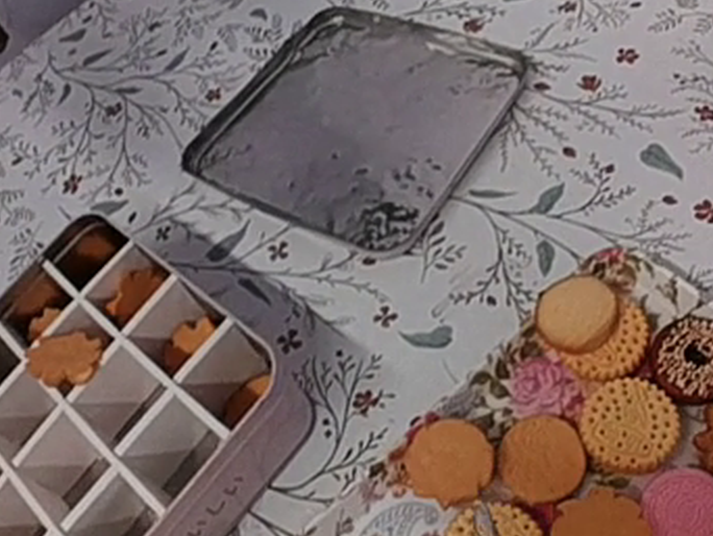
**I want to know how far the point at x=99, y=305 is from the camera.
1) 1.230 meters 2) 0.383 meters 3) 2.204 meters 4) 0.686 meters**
2

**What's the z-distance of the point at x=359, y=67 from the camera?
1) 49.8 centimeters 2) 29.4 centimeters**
1

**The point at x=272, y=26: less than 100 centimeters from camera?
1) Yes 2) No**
1

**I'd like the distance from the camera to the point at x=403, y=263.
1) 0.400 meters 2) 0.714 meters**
1

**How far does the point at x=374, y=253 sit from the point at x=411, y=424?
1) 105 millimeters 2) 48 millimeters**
1

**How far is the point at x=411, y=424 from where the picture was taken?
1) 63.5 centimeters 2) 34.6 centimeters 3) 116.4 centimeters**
2

